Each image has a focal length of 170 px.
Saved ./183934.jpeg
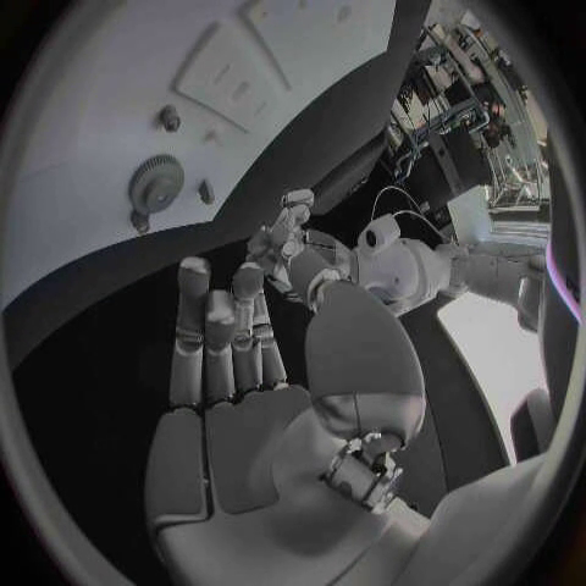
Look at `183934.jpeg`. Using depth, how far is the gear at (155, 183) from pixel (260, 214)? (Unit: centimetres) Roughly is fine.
41 centimetres.
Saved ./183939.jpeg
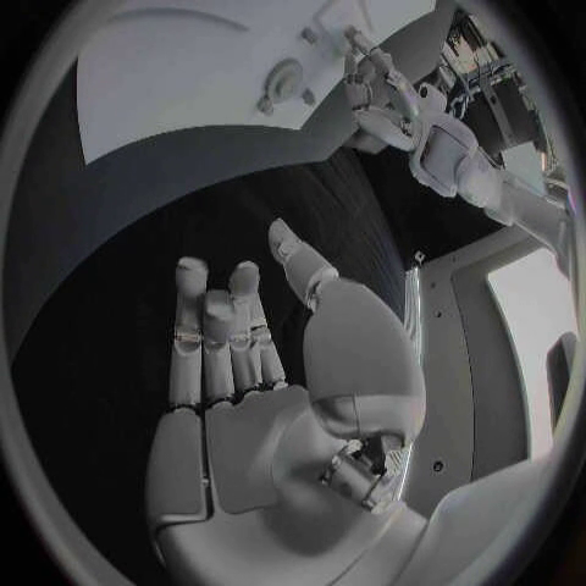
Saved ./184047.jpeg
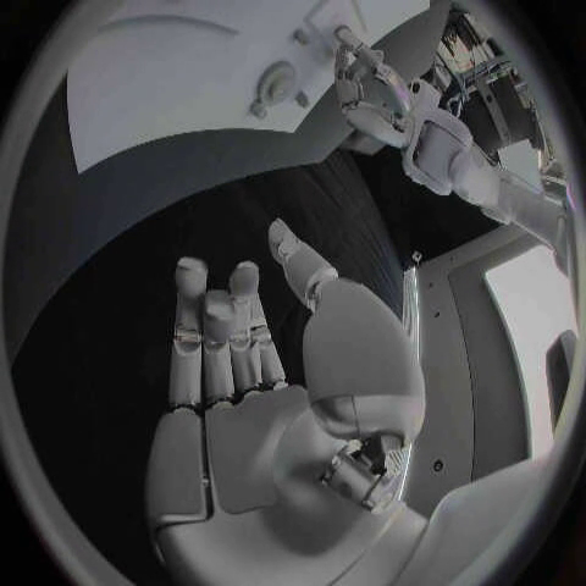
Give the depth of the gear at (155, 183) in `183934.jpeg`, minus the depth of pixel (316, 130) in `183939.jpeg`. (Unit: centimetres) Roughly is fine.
-26 centimetres.
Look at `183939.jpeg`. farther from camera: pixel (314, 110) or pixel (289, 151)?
Pixel (289, 151).
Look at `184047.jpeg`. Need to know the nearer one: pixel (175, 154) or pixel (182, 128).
Pixel (182, 128).
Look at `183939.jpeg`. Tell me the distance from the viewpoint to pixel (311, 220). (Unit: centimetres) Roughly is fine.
114 centimetres.
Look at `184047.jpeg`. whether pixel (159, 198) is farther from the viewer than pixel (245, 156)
No.
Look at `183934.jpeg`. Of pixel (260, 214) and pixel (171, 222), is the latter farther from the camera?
No.
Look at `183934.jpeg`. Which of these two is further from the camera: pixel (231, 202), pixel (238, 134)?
Pixel (231, 202).
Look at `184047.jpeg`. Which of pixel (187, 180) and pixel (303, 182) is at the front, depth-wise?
Pixel (187, 180).
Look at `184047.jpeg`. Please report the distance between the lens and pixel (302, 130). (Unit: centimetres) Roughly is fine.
33 centimetres.
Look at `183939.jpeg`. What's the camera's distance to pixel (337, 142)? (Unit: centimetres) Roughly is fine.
56 centimetres.
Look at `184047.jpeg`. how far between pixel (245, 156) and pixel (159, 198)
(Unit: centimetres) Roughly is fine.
18 centimetres.
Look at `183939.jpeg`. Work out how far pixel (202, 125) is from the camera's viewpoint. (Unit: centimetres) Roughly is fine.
15 centimetres.
